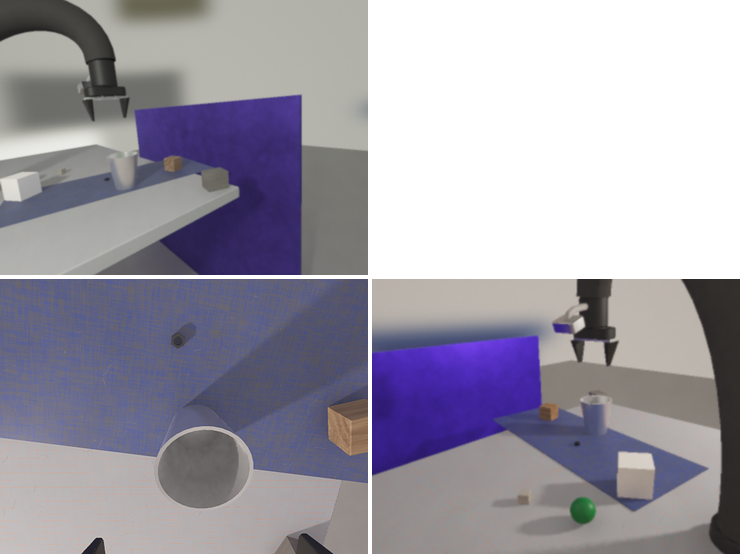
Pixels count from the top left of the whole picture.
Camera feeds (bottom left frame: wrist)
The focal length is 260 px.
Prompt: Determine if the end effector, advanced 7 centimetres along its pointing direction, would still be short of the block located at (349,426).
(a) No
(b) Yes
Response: b

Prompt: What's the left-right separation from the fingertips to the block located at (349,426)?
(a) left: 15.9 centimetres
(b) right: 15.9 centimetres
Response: b

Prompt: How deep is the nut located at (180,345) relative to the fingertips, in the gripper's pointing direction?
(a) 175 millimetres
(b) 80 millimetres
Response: a

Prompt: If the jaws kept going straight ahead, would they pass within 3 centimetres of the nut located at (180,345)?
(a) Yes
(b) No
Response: b

